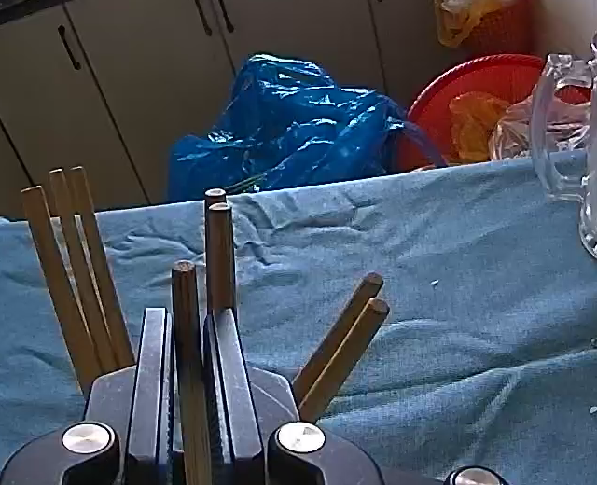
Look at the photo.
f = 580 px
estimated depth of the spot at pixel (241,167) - 81.4 cm
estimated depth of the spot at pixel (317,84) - 82.0 cm
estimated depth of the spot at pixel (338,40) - 132.0 cm
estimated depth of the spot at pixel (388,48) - 133.1 cm
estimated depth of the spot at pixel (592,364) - 32.1 cm
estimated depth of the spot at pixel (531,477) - 28.1 cm
